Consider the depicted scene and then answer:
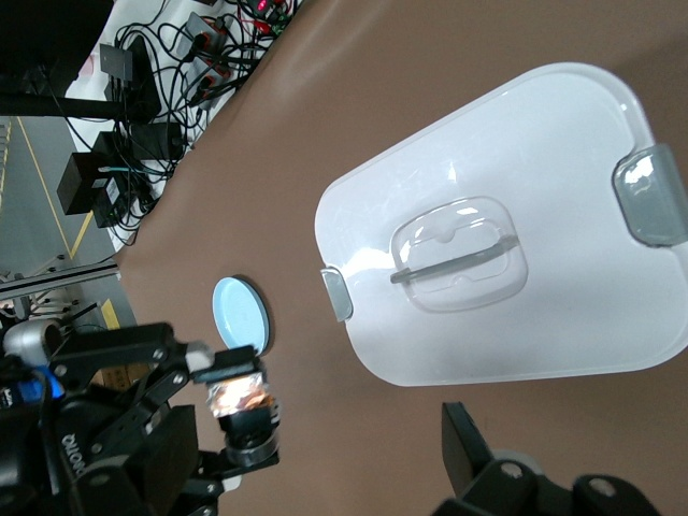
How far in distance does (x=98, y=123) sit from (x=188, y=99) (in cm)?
53.3

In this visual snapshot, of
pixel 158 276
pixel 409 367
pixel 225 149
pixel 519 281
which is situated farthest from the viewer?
pixel 158 276

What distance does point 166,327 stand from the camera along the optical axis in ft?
0.949

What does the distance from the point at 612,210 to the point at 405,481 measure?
1.825 feet

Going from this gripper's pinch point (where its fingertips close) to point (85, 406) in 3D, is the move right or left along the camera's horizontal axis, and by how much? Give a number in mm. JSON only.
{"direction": "left", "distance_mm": 154}

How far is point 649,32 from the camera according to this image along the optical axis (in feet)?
1.237

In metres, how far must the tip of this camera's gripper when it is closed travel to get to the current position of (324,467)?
0.729

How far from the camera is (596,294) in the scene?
0.306m

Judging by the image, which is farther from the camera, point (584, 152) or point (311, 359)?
point (311, 359)

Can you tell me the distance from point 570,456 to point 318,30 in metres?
0.665

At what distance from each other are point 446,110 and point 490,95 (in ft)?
0.632

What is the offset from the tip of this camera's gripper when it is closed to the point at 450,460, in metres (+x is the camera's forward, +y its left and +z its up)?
(-0.027, -0.045, -0.007)

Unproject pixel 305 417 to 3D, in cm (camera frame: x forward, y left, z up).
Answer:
(80.9, 7.9, -30.8)

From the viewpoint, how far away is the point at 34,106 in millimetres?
884

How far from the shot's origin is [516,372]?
0.358 m

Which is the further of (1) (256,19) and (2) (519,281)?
(1) (256,19)

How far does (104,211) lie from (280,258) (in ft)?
2.562

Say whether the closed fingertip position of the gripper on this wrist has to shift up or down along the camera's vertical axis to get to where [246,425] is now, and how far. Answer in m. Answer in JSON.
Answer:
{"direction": "down", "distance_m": 0.058}

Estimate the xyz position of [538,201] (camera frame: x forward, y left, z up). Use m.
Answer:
(0.319, -0.148, 0.045)

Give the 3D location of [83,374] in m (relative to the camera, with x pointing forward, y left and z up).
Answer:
(0.266, 0.170, -0.074)

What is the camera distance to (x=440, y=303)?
39.5cm

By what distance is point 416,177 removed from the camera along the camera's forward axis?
38.6cm

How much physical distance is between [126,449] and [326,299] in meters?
0.468

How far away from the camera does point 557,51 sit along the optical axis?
42.6 cm

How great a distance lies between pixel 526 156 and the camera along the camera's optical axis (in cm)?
31.8

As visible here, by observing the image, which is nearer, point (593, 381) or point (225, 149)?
point (593, 381)

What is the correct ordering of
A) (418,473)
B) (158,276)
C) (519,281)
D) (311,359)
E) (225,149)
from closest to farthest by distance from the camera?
(519,281) → (418,473) → (311,359) → (225,149) → (158,276)
